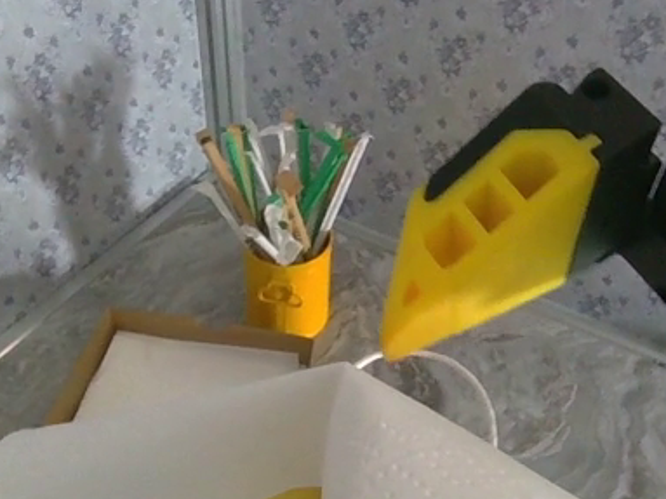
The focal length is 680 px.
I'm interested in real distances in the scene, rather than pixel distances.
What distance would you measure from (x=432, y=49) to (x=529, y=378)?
366mm

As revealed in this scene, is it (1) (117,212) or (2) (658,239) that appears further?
(1) (117,212)

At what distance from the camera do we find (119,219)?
852mm

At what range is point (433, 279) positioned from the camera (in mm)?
159

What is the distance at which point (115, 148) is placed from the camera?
80.1cm

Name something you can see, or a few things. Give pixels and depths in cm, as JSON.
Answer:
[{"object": "brown box", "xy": [96, 355], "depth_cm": 65.5}]

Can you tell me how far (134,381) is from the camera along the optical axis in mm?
647

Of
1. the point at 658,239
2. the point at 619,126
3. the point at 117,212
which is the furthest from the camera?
the point at 117,212

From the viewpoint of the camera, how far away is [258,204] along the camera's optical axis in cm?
63.3

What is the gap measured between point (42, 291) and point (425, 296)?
711mm

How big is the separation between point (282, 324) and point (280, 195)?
6.65 inches

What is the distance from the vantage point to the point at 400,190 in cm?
88.3

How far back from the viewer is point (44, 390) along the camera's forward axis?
664 mm

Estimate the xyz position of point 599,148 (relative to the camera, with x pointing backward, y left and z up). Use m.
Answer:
(-0.153, -0.059, 0.022)

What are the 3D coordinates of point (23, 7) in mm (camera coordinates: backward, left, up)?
(-626, 286, 223)

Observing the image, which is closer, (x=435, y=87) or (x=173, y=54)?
(x=435, y=87)

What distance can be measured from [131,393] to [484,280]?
1.773 ft

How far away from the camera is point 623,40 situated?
2.120ft
